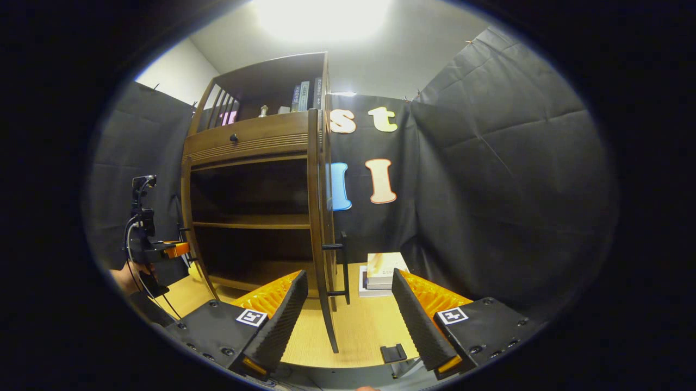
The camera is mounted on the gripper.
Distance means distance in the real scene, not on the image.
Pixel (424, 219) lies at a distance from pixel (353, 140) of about 78 cm.
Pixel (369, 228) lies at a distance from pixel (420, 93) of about 125 cm.
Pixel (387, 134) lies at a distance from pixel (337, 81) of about 82 cm.
